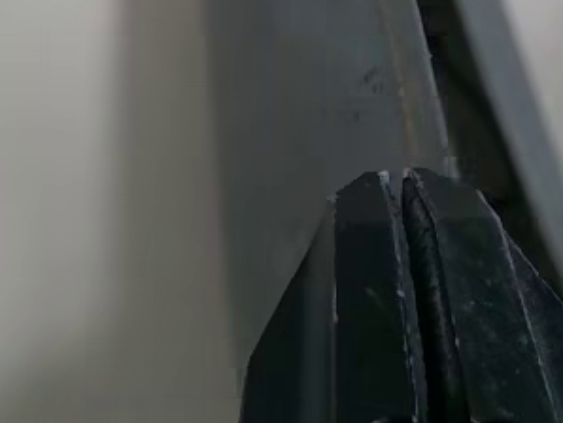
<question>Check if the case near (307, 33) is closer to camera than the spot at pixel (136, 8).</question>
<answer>yes</answer>
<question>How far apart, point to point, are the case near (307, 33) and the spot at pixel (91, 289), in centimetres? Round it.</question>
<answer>7 centimetres</answer>
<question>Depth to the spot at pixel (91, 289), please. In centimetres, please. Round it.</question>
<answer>15 centimetres</answer>
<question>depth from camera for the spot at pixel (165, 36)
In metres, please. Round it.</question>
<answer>0.18 metres</answer>
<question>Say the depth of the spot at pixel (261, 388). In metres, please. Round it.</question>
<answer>0.06 metres</answer>
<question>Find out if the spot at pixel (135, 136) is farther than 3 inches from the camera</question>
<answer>yes</answer>
